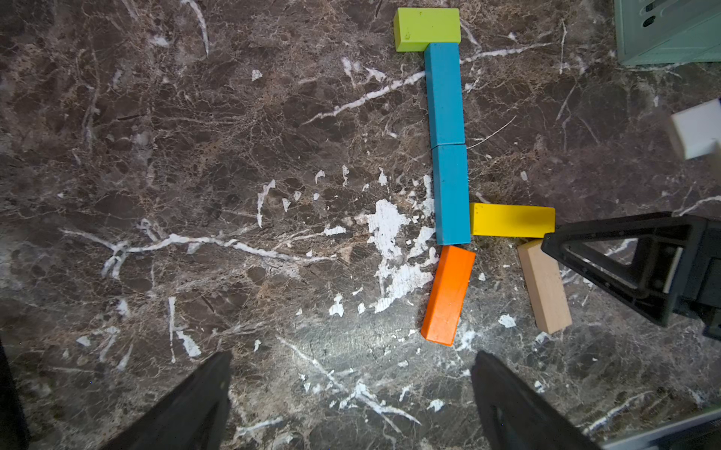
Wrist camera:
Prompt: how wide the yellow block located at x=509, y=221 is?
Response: 2.9 cm.

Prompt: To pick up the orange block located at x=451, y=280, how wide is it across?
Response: 3.3 cm.

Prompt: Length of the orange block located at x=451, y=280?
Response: 9.0 cm.

